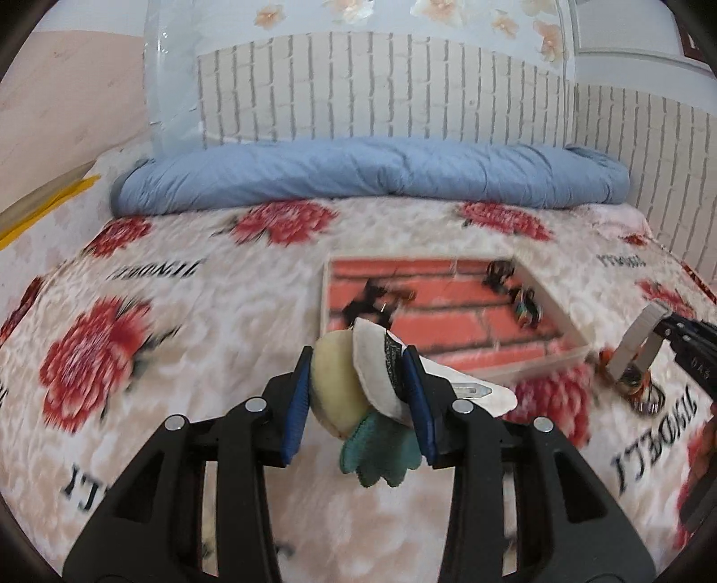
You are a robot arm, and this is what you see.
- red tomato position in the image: No red tomato in this image.
- distance from camera to pixel (173, 292) (mm): 386
- rolled blue quilt pixel: (368, 175)
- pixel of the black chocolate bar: Black chocolate bar not found.
- measured depth of pixel (287, 408) (mm): 79
- camera depth of the floral blanket located at (188, 314) (mm): 343
